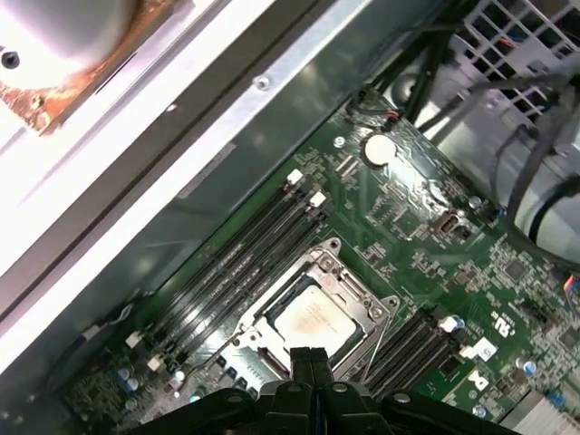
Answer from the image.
How far away does the cpu seen at x=312, y=317 sit from the point where this was shot, in cm?

23.5 cm

How far away does the point at x=272, y=205 sit from the point where this was shot, in cm?

24.3 cm

How far away does the point at x=91, y=141 sit from the point where this was shot, in cm?

27.3 cm

